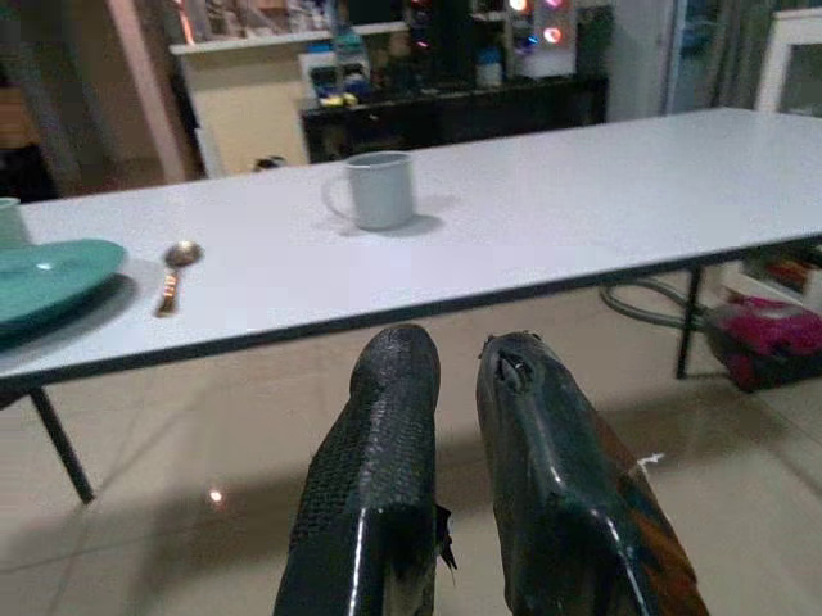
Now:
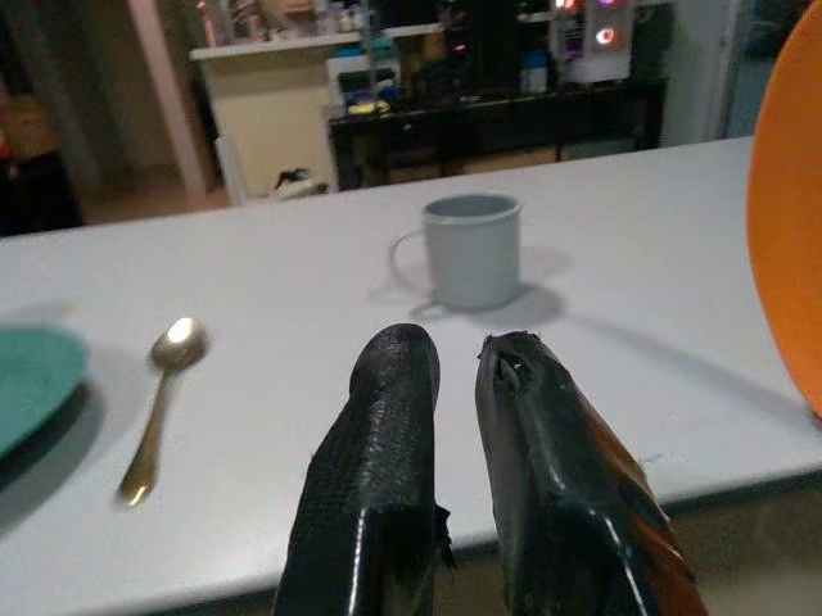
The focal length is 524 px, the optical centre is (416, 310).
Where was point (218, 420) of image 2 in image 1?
[210, 288]
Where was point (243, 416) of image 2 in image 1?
[226, 286]
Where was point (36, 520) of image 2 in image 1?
[101, 332]
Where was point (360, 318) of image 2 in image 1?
[309, 237]
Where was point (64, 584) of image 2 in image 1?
[125, 353]
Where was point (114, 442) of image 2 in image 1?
[143, 300]
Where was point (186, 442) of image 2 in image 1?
[190, 298]
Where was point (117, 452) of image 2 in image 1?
[145, 304]
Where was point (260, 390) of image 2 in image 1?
[237, 274]
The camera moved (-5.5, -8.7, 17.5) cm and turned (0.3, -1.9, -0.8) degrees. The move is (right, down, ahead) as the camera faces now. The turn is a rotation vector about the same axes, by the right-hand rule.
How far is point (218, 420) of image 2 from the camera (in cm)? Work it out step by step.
Match in image 1: (210, 288)
Lens distortion: small
Without the rotation = (210, 288) rotated by (-0.3, 1.9, 0.8) degrees = (230, 288)
Disparity in y = 288 − 420 = -132 px
Pixels from centre = 288 − 310 = -22 px
Depth = (focal length × move down − pixels from centre × move ahead) / disparity = (524 × (-8.7) − (-22) × 17.5) / (-132) = (-4558.8 − (-385)) / (-132) = -4173.8 / (-132) = 31.6 cm
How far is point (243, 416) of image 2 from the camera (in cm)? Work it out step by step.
Match in image 1: (226, 286)
Lens distortion: small
Without the rotation = (226, 286) rotated by (-0.3, 1.9, 0.8) degrees = (246, 287)
Disparity in y = 287 − 416 = -129 px
Pixels from centre = 287 − 310 = -23 px
Depth = (focal length × move down − pixels from centre × move ahead) / disparity = (524 × (-8.7) − (-23) × 17.5) / (-129) = (-4558.8 − (-402.5)) / (-129) = -4156.3 / (-129) = 32.2 cm
